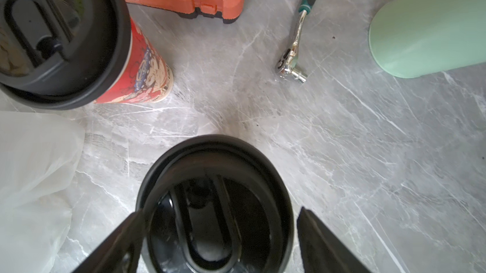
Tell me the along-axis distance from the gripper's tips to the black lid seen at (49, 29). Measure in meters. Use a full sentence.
In the gripper's forward direction, the gap from the tips to the black lid seen at (49, 29) measures 0.045 m.
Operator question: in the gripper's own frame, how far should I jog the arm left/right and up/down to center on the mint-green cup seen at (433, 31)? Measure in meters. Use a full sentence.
In the end effector's frame, pointing the fingers straight at the mint-green cup seen at (433, 31) calls for a shift of 0.218 m to the right and 0.068 m up.
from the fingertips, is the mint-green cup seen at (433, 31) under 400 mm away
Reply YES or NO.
YES.
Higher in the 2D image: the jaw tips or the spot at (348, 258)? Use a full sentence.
In the 2D image, the jaw tips appear higher than the spot at (348, 258).
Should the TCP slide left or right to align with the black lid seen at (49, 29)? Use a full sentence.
With respect to the fingers, the black lid seen at (49, 29) is located on the left.
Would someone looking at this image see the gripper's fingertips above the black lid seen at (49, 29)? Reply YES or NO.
NO.
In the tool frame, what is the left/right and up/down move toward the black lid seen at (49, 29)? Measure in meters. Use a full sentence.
To center the black lid seen at (49, 29) on the tool axis, the gripper moves 0.088 m to the left and 0.078 m up.
